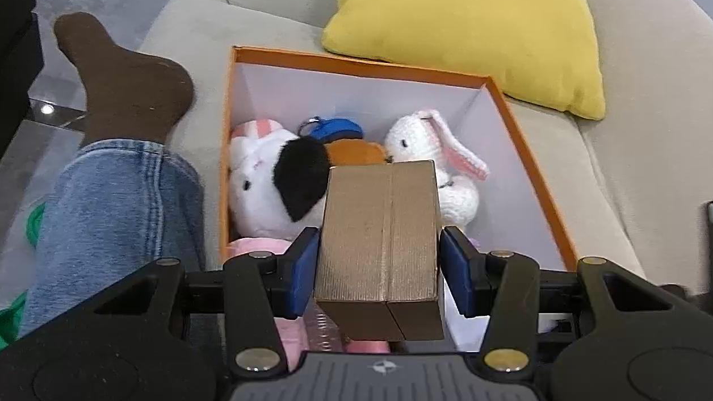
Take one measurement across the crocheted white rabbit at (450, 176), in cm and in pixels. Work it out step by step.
Actual span ≈ 9.4 cm
Endpoints: (402, 117), (477, 209)
Apparent span = √((477 - 402)² + (209 - 117)²) = 119 px
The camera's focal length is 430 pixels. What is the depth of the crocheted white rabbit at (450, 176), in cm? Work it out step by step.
Distance = focal length × actual span / apparent span = 430 × 9.4 / 119 = 34.0 cm
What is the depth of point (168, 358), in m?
0.056
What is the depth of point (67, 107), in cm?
76.8
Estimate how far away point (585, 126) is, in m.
0.622
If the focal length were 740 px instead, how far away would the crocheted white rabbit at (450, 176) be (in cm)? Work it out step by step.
Distance = focal length × actual span / apparent span = 740 × 9.4 / 119 = 58.5 cm
